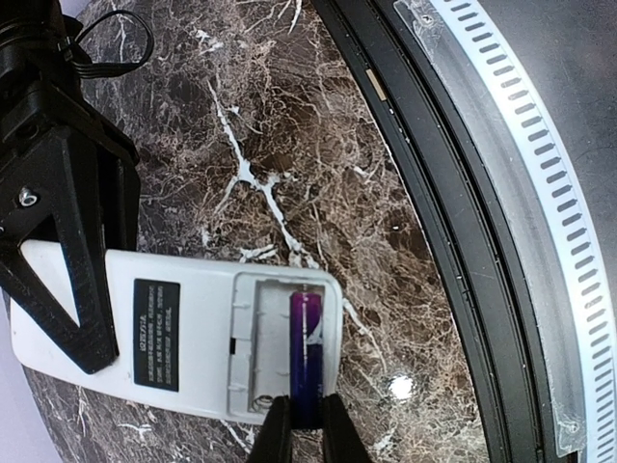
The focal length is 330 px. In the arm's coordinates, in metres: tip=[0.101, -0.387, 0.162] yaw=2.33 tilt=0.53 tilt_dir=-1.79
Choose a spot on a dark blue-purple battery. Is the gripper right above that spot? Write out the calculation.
Dark blue-purple battery: at (305, 313)
Where the gripper would land: (308, 408)
Gap right in the image ≈ 0.000 m
Gap up in the image ≈ 0.030 m
Image right, in the arm's axes = (cos(yaw), sin(yaw)) = (cos(2.33), sin(2.33)) = (-0.688, 0.725)
Image up, in the arm's axes = (-sin(yaw), cos(yaw)) = (-0.725, -0.688)
Move = gap right · image right + gap up · image up = 0.000 · (-0.688, 0.725) + 0.030 · (-0.725, -0.688) = (-0.022, -0.021) m
Goal = tip + move = (0.101, -0.387) + (-0.022, -0.021) = (0.079, -0.408) m
Length of the move = √((-0.022)² + (-0.021)²) = 0.030 m
Lined up (within 0.02 m)? 0.030 ≥ 0.02, so no
